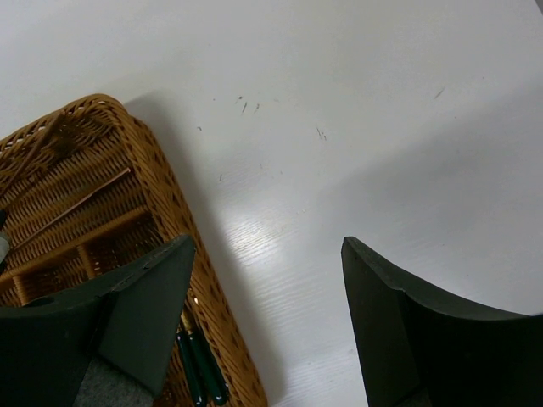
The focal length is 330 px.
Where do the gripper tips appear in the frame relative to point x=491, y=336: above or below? Above
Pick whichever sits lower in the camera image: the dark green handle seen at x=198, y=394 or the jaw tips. The dark green handle seen at x=198, y=394
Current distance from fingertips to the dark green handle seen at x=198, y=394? About 28.2 cm
